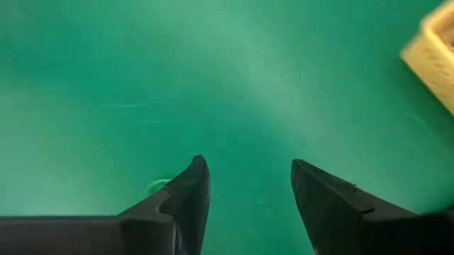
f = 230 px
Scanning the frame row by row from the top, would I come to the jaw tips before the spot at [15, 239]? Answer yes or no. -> Yes
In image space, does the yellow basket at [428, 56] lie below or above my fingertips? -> Above
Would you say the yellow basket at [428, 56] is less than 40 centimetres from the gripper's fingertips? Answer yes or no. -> Yes
